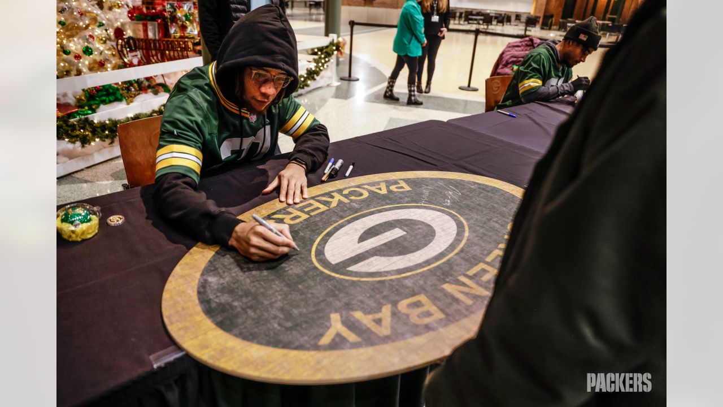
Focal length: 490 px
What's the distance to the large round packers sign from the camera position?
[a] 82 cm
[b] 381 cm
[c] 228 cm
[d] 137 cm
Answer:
[d]
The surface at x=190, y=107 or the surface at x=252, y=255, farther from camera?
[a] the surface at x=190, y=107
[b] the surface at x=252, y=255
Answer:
[a]
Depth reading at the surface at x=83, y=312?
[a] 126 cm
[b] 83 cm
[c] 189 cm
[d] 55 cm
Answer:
[a]
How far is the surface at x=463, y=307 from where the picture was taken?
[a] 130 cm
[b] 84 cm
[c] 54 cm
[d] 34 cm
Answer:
[a]
